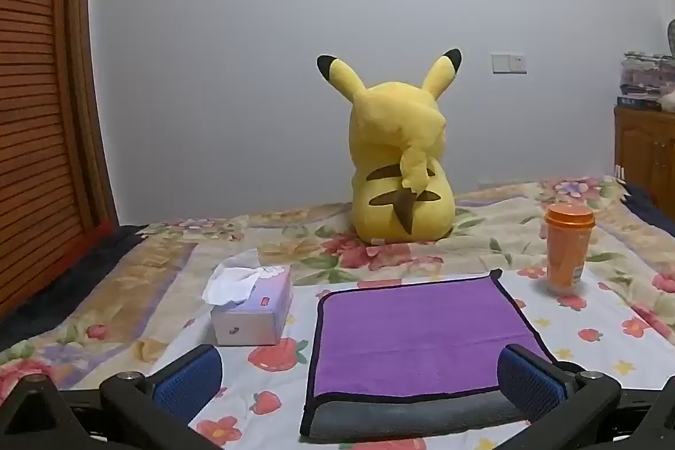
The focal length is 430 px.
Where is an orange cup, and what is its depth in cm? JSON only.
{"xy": [571, 223], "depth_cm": 59.4}
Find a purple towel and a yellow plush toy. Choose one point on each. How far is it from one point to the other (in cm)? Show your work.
Purple towel: at (433, 340), depth: about 55.3 cm
Yellow plush toy: at (402, 192), depth: about 89.1 cm
Gap in the image plane: about 24.1 cm
Depth gap = 89.1 - 55.3 = 33.8 cm
Straight-line distance = sqrt(gap in the image plane^2 + depth gap^2) = sqrt(24.1^2 + 33.8^2) = 41.5 cm
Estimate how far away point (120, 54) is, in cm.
167.6
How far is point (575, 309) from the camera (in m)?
0.595
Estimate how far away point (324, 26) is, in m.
1.715
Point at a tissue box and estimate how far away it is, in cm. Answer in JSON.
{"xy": [251, 322], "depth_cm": 56.2}
